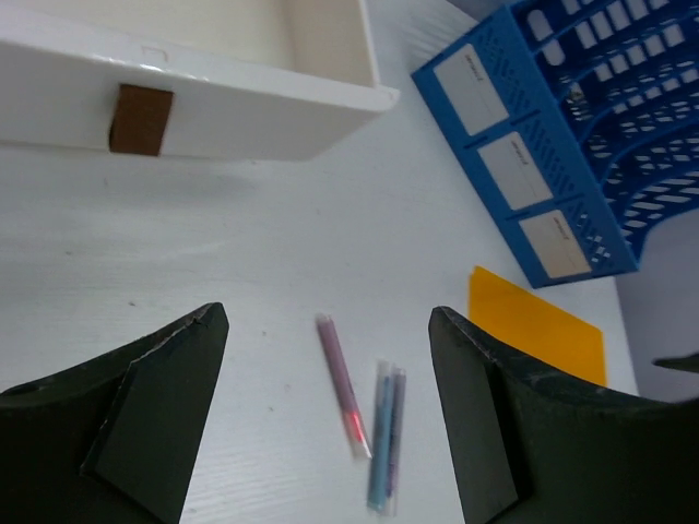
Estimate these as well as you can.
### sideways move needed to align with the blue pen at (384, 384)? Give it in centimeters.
It comes to 4.4 centimeters to the right.

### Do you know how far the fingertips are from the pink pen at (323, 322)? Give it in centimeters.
approx 20.9 centimeters

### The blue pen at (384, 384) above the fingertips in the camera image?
No.

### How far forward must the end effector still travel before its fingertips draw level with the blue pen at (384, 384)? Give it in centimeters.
About 7.9 centimeters along the axis.

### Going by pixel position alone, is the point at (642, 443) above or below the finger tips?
The point at (642, 443) appears below the finger tips in the photo.

